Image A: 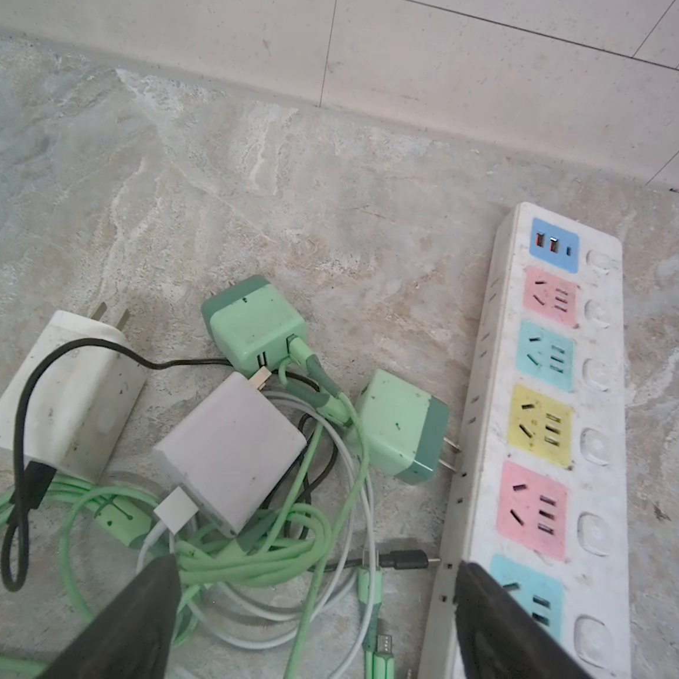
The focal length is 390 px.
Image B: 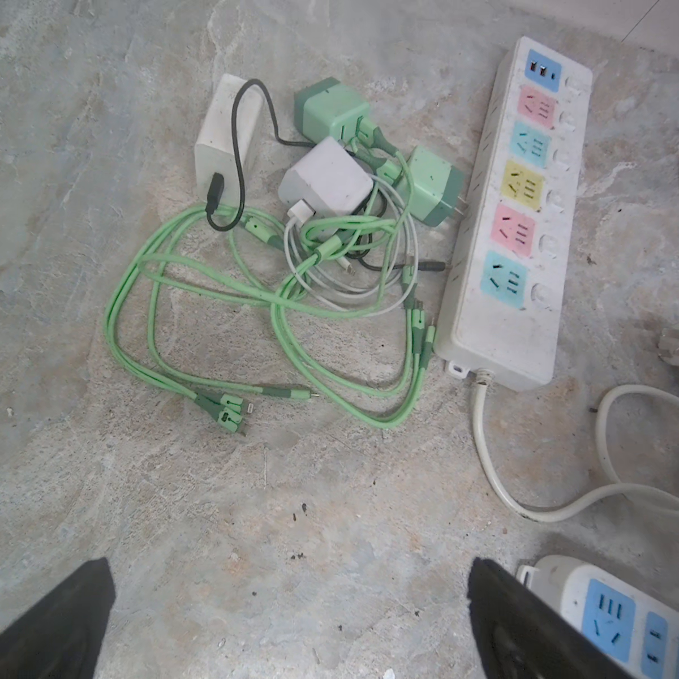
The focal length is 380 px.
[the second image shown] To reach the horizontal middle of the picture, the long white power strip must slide left.
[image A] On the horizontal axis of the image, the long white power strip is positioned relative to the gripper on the right.
